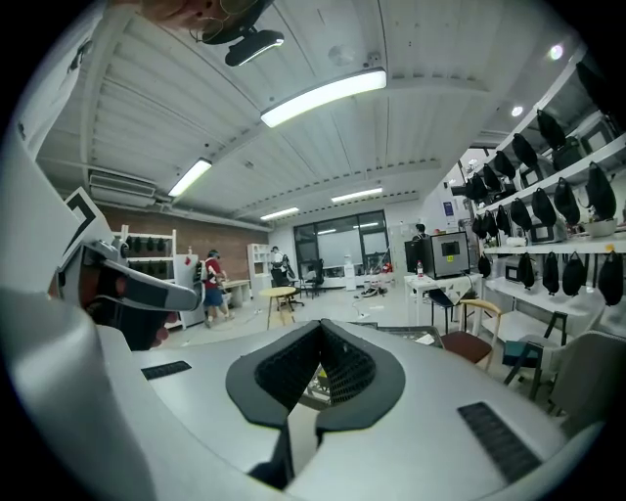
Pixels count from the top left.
Operator: Which is closest to the camera between point <294, 130> and point <203, 250>?
Robot: point <294, 130>
Operator: So how far away from us is point <374, 188> in this picture in m?
Robot: 3.1 m
Operator: Point <341, 190> is how far from the camera in m?
Robot: 3.8 m
Operator: checking depth order, point <229, 209> or point <364, 223> nearer the camera?
Robot: point <229, 209>
Operator: does point <243, 199> sit further than 2 m away from the lens
Answer yes or no.
Robot: yes
Operator: Measure the straight-line distance from point <203, 250> to point <243, 199>. Report lengths in m.
Robot: 1.8 m
